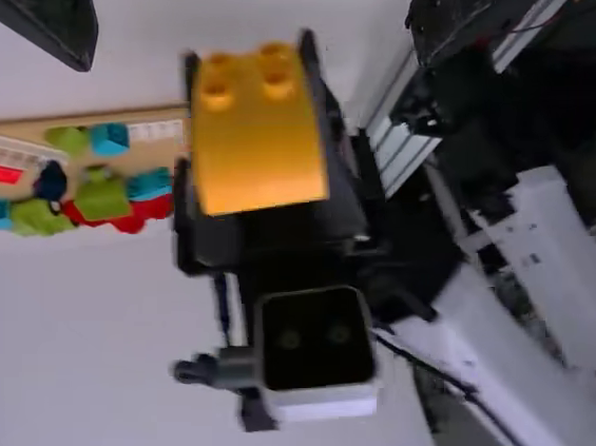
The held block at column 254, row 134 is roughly 3.2 cm across.
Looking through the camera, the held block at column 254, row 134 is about 10.2 cm away.
